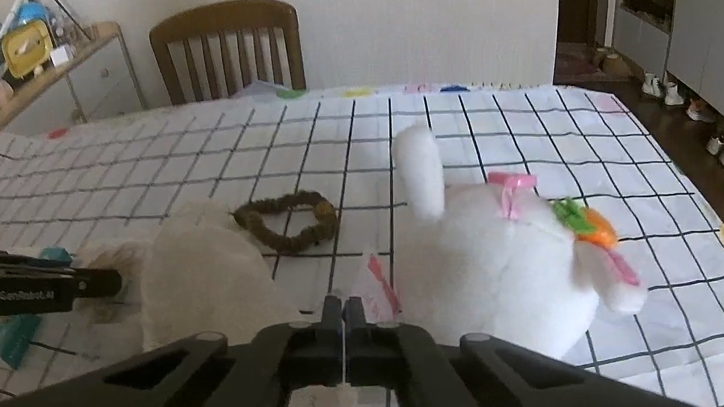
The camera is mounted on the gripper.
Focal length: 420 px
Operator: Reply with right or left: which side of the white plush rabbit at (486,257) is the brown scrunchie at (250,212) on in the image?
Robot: left
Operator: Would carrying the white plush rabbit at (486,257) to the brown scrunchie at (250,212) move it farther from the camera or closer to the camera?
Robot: farther
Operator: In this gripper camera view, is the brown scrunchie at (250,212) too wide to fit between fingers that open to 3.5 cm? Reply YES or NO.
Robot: YES.
